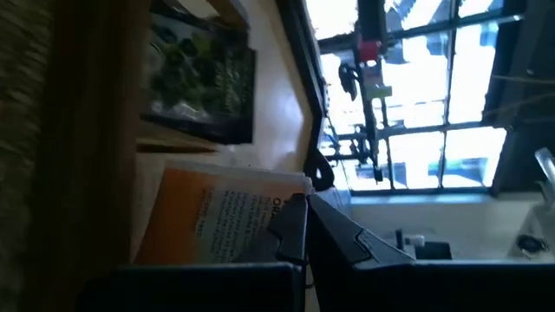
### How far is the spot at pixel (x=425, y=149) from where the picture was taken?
375.1 cm

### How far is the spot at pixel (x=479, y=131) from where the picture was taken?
336.1 cm

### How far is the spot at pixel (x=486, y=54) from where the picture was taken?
289.1 cm

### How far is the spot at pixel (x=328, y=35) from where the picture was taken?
279.5 cm

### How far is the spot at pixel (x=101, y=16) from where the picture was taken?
11.7 cm

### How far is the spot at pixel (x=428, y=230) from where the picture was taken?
394.8 cm

